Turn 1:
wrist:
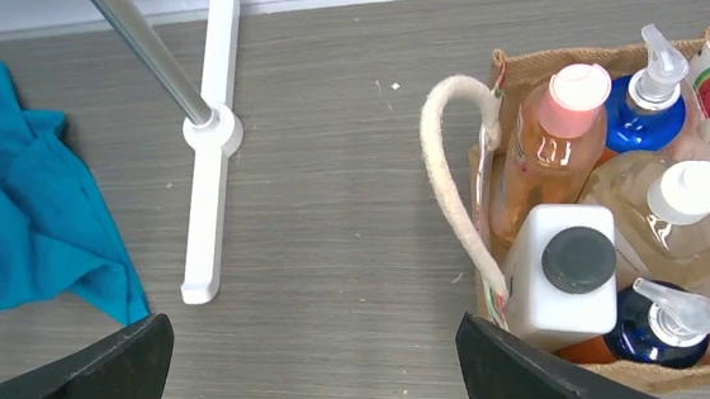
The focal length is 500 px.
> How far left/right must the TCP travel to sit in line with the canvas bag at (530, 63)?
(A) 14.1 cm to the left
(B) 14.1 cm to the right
(B) 14.1 cm to the right
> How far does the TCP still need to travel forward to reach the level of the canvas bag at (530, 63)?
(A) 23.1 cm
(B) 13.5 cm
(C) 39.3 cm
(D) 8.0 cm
(A) 23.1 cm
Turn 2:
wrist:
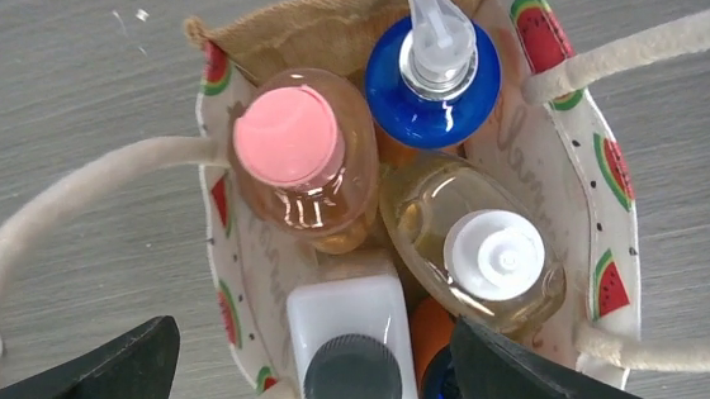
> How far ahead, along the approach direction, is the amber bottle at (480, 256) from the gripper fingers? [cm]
2.3 cm
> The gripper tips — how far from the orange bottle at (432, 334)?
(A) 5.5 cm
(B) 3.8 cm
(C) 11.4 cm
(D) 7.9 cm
(C) 11.4 cm
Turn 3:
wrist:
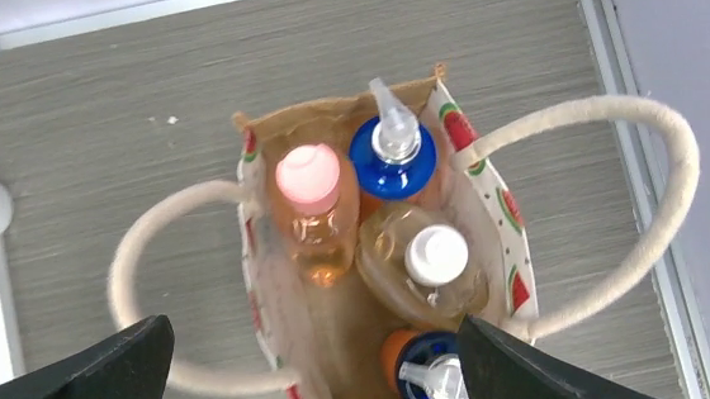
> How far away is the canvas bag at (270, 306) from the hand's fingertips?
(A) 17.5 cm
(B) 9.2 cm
(A) 17.5 cm
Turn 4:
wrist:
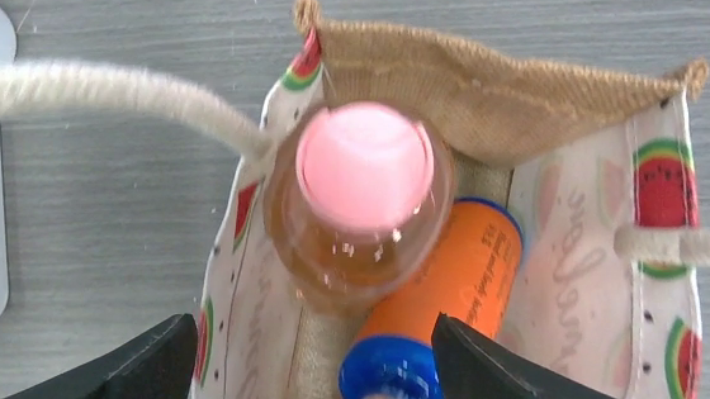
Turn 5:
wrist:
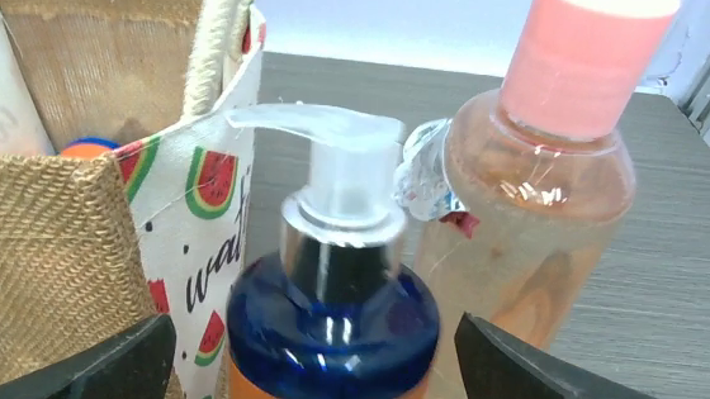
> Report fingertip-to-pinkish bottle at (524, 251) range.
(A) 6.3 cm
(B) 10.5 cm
(A) 6.3 cm
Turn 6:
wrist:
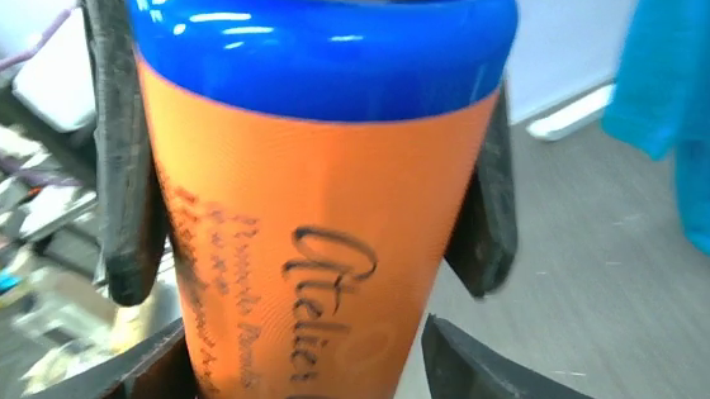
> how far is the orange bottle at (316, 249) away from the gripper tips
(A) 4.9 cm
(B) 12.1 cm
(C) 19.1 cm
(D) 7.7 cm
(D) 7.7 cm
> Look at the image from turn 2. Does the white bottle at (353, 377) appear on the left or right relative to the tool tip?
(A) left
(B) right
(B) right
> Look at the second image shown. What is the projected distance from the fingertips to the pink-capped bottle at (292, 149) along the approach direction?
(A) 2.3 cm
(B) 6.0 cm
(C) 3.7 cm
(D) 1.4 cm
(C) 3.7 cm
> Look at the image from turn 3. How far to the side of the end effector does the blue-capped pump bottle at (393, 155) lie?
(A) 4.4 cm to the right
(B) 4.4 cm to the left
(A) 4.4 cm to the right
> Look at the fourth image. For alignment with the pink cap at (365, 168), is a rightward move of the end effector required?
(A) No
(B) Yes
(B) Yes
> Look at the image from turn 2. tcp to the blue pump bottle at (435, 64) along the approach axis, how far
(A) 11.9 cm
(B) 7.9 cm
(B) 7.9 cm
